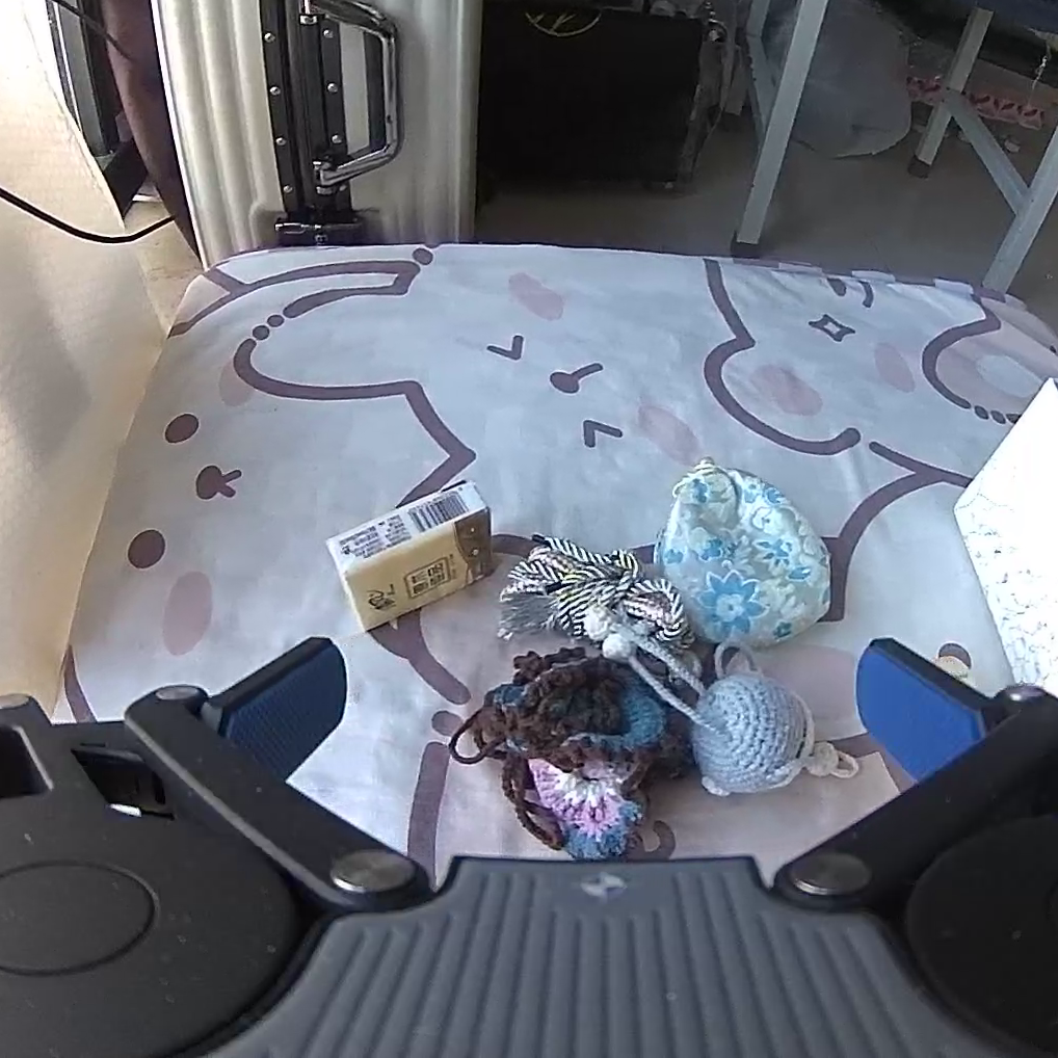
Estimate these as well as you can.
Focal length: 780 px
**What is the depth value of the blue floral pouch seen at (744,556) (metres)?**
0.384 m, roughly.

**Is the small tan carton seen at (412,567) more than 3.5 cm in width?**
Yep

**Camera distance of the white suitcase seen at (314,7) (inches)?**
Roughly 16.2 in.

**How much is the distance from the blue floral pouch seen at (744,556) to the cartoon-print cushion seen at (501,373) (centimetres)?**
Somewhere around 19.5 cm.

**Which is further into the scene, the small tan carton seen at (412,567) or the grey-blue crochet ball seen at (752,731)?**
The more distant is the small tan carton.

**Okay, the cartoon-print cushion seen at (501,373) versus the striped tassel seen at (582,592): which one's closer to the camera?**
The striped tassel, by the look of it.

